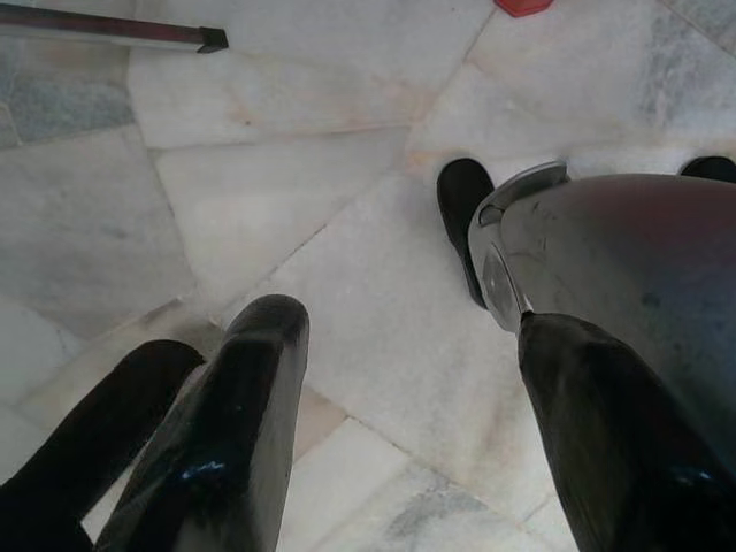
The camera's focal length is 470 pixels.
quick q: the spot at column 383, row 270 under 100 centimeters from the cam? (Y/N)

Y

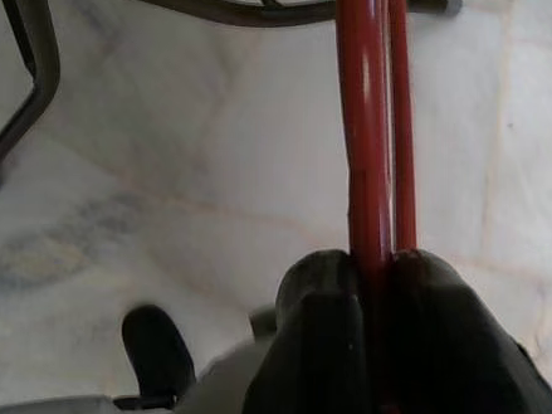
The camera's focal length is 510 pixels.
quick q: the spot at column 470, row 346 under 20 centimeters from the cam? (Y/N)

Y

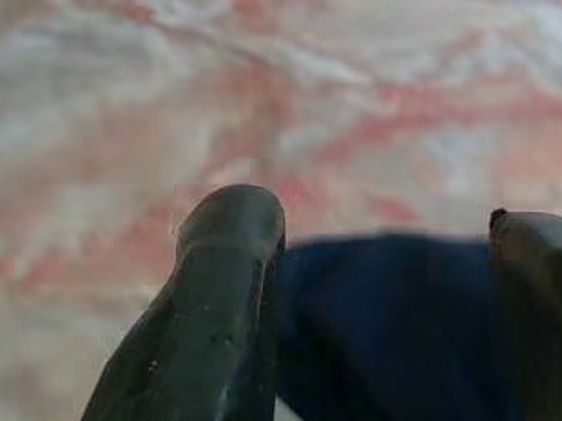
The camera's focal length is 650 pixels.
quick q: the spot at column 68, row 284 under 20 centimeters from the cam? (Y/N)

N

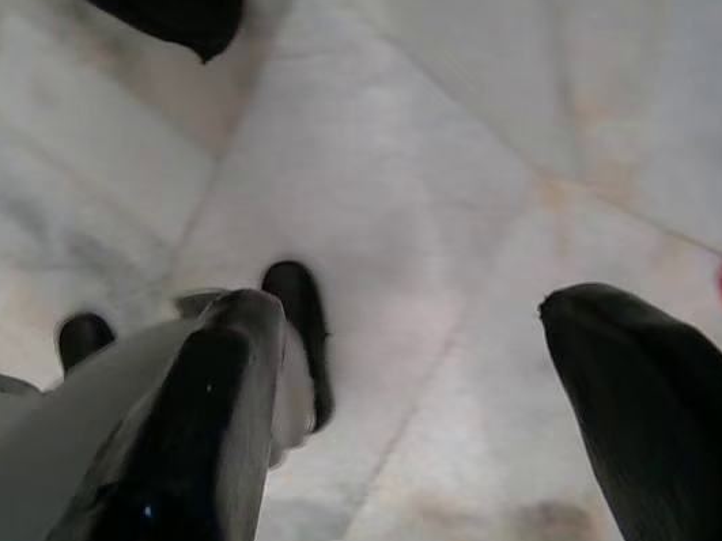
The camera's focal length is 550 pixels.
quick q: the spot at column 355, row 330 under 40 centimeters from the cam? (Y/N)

N

